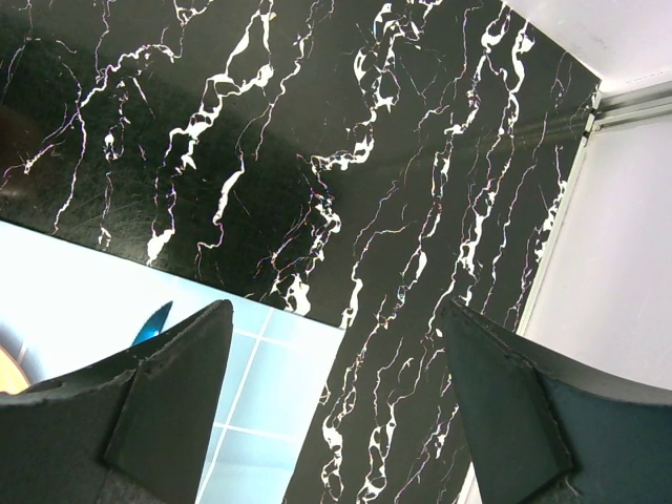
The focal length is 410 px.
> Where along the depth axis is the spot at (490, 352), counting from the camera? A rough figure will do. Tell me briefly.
Somewhere near 4 in.
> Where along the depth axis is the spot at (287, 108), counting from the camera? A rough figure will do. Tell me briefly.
Somewhere near 14 in.
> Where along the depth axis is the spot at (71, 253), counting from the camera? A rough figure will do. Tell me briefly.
Somewhere near 12 in.
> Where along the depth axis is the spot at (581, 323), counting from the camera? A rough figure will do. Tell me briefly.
Somewhere near 18 in.
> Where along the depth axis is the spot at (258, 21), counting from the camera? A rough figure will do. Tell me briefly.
Somewhere near 13 in.
